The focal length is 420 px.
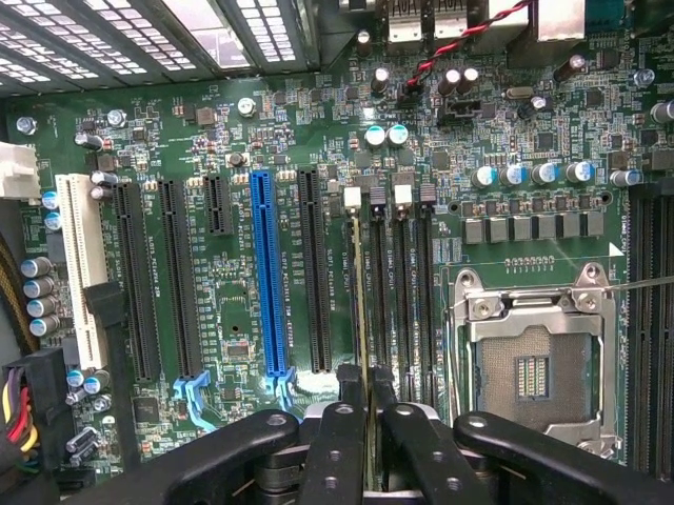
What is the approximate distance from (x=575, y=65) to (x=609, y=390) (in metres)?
0.144

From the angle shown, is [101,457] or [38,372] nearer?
[38,372]

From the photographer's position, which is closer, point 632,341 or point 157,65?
point 157,65

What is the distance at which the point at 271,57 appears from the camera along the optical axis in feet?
0.535

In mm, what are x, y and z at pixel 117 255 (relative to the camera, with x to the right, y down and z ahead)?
(-101, -1, 190)

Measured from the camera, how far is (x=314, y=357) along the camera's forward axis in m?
0.189

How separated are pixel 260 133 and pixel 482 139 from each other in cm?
9.8

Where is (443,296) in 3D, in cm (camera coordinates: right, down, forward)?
(4.9, 1.7, 18.8)

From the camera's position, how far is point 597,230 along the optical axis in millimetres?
178

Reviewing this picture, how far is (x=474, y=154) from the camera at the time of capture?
0.181 meters

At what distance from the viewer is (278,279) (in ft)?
0.612

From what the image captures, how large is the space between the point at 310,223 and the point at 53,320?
12.9 cm

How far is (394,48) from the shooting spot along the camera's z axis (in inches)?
6.71

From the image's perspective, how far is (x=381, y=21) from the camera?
16.9 centimetres

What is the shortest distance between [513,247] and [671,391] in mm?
99

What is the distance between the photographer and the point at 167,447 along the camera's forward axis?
201 millimetres

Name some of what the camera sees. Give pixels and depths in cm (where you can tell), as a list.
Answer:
- green motherboard (232, 159): 18.5 cm
- empty processor socket (532, 357): 18.7 cm
- ram (360, 317)
